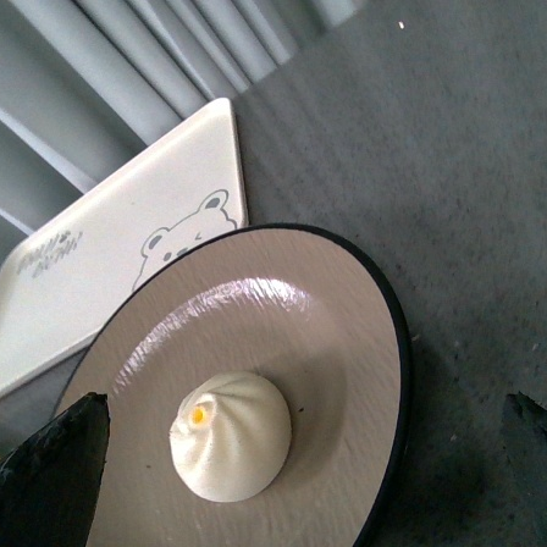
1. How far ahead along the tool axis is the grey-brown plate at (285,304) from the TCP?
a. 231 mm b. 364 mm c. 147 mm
c. 147 mm
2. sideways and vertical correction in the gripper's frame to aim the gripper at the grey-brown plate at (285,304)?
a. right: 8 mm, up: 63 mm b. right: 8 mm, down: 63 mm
b. right: 8 mm, down: 63 mm
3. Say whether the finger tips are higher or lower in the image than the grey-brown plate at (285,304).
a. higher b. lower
b. lower
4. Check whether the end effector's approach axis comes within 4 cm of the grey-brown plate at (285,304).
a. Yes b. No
b. No
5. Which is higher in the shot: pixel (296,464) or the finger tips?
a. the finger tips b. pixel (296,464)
a. the finger tips
